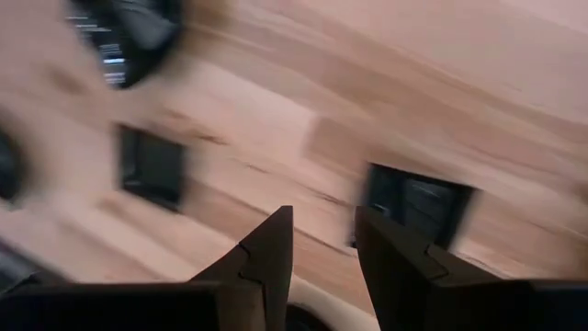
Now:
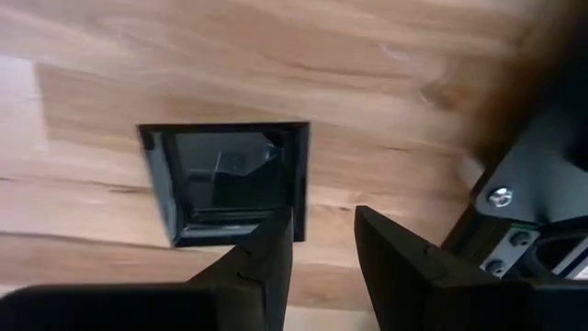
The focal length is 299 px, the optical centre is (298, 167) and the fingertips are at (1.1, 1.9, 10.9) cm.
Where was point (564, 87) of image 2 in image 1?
out of view
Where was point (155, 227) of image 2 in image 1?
[331, 229]
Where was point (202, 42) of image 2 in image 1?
[419, 122]
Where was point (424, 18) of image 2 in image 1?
out of view
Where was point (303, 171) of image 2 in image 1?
[456, 222]
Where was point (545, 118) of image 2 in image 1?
out of view
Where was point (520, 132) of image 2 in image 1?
out of view
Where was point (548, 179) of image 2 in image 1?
out of view
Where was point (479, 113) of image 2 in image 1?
out of view
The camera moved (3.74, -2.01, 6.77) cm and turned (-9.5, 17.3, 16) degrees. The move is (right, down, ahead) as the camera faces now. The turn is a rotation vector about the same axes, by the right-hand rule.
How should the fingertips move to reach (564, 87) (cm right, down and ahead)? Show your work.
Match in image 1: out of view, so can't triangulate
Depth by eye ≈ 10.6 cm
Right of the camera ≈ 9.6 cm
Down from the camera ≈ -2.8 cm
Offset = (right, down, depth) - fingertips = (9.6, -2.8, 10.6) - (1.1, 1.9, 10.9) = (8.5, -4.7, -0.3) cm
If I closed now, would that point be between the fingertips? no
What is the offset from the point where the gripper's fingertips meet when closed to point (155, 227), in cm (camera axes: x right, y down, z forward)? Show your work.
Match in image 1: (331, 229)
Lens distortion: small
With the camera's turn undone = (331, 229) rotated by (9.5, -17.3, -16) degrees = (250, 180)
Parallax in x = 250 - 155 = 95 px
Pixels from centre = 250 - 298 = -48 px
Depth = (focal length * move right - pixels from centre * move ahead) / parallax = (299 * 3.74 - (-48) * 6.77) / 95 = (1118.26 - (-324.96)) / 95 = 1443.22 / 95 = 15.2 cm
Right of the camera = (x - centre x) * depth / focal length = (155 - 298) * 15.2 / 299 = -7.3 cm
Down from the camera = (y - centre y) * depth / focal length = (227 - 167) * 15.2 / 299 = 3.1 cm
Offset = (right, down, depth) - fingertips = (-7.3, 3.1, 15.2) - (1.1, 1.9, 10.9) = (-8.4, 1.2, 4.3) cm
If I closed now, would that point be between the fingertips? no
